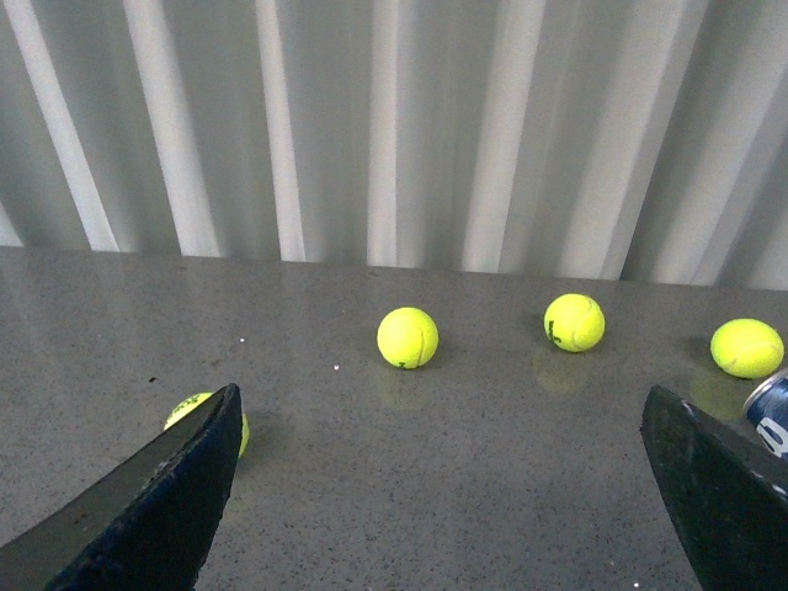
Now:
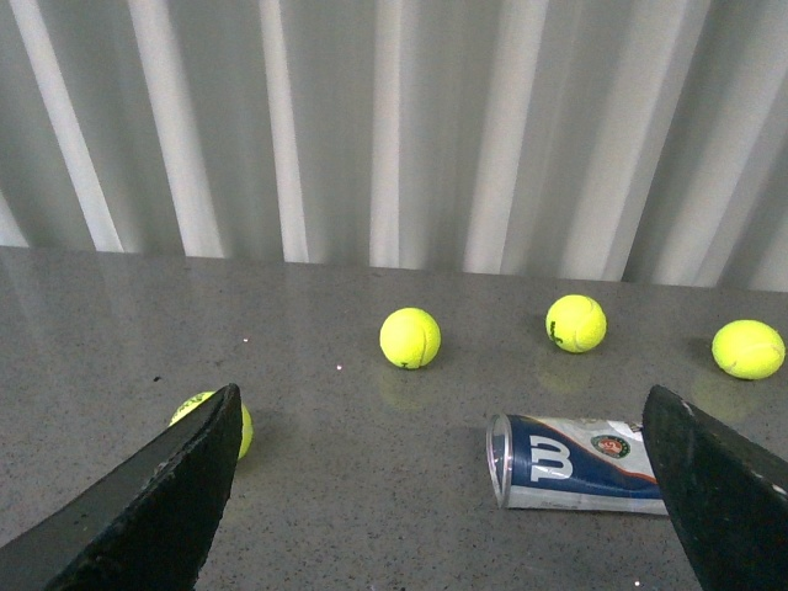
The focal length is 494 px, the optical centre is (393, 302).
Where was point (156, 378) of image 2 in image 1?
[152, 379]
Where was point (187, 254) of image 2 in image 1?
[183, 253]
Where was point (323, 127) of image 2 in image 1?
[319, 125]
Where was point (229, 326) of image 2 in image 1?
[226, 326]
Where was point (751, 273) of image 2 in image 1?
[750, 272]
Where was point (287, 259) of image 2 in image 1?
[284, 258]
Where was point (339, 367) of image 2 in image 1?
[336, 367]
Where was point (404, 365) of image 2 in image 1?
[402, 364]
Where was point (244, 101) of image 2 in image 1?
[240, 99]
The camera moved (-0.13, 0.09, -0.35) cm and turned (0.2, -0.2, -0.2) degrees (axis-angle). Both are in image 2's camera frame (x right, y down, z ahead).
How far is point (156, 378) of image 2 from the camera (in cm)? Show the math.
Same point in image 1: (152, 379)
Lens distortion: small
Corrected for the turn = (152, 379) rotated by (-0.2, 0.2, 0.2) degrees = (154, 380)
Shift in x = 154 − 156 = -2 px, too small to triangulate
Depth by eye ≈ 51.8 cm
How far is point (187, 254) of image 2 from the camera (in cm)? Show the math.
Same point in image 1: (183, 253)
Lens distortion: small
Corrected for the turn = (183, 253) rotated by (-0.2, 0.2, 0.2) degrees = (185, 254)
Shift in x = 185 − 187 = -2 px, too small to triangulate
Depth by eye ≈ 77.5 cm
